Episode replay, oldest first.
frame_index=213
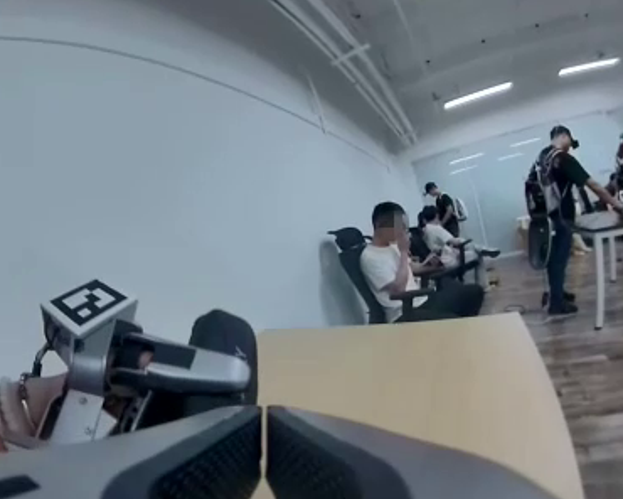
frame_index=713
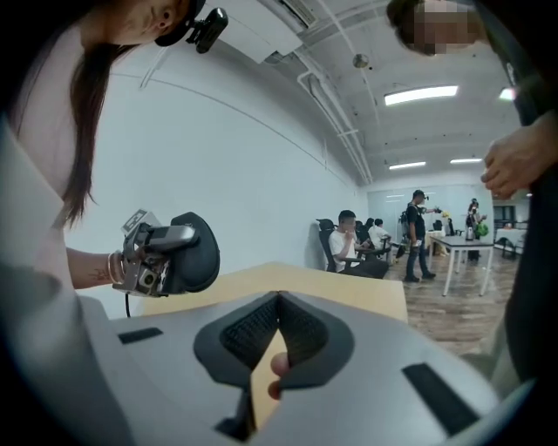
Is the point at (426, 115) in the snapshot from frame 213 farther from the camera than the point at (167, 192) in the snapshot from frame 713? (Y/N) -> Y
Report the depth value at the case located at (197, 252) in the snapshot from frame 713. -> 0.16 m
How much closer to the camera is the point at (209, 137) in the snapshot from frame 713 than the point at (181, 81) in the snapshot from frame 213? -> 0.28 m
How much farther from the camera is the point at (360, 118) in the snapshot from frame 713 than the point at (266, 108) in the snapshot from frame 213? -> 0.79 m
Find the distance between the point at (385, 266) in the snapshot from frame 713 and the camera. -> 1.30 m
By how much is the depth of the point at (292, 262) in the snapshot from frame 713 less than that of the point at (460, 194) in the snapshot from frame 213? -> 3.36 m
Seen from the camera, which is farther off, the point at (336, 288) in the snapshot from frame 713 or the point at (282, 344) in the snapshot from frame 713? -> The point at (336, 288) in the snapshot from frame 713
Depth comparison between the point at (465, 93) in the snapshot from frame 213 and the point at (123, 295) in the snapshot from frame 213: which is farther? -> The point at (465, 93) in the snapshot from frame 213
